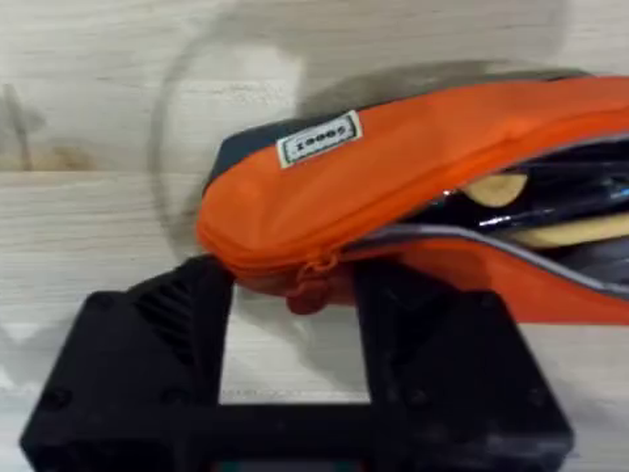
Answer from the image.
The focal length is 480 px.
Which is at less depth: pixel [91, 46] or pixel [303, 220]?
pixel [303, 220]

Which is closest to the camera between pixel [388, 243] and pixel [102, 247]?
pixel [388, 243]

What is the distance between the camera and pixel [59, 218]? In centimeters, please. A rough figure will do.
26

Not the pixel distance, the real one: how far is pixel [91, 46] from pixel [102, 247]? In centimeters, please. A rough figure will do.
11

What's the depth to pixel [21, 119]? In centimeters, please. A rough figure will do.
24

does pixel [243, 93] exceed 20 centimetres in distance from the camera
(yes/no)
yes

